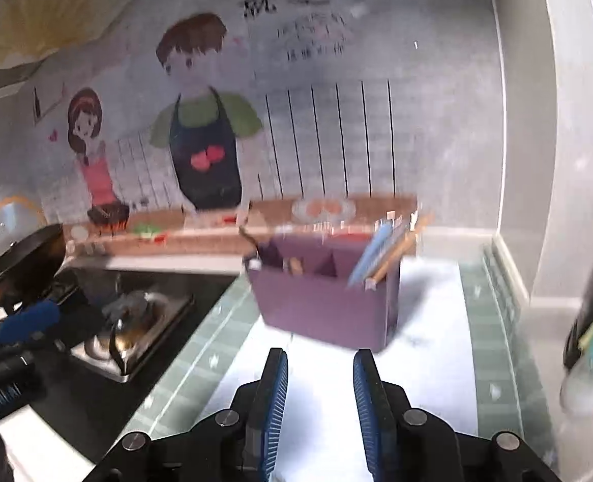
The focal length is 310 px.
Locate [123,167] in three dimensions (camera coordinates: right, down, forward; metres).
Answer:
(-0.429, -0.192, 0.682)

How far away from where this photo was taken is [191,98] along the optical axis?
1.788ft

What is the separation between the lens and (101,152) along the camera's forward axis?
68.5 cm

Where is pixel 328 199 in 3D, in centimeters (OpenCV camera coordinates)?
(5.6, -7.4, 54.9)

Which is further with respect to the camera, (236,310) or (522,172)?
(236,310)

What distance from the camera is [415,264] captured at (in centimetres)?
51.5

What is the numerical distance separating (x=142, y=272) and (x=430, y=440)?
0.736m

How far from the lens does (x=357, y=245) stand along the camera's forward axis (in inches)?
15.20

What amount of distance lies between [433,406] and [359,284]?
0.152 metres

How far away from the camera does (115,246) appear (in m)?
0.800

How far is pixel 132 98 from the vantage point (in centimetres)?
58.5

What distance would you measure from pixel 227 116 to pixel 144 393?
47.5 centimetres

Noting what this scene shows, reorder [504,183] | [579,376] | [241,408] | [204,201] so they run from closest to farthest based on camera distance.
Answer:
[241,408]
[579,376]
[504,183]
[204,201]

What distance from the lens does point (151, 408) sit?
1.026ft

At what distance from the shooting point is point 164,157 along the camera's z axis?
62.7cm

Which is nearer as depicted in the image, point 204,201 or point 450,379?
point 450,379

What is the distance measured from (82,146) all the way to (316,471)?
91.5 centimetres

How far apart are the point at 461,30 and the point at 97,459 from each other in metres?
0.750

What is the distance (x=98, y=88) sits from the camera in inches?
23.68

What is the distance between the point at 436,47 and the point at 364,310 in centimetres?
40.1

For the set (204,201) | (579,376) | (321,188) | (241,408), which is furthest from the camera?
(204,201)

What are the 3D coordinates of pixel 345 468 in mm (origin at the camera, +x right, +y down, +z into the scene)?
(41, 202, 224)

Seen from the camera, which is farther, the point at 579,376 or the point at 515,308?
the point at 515,308
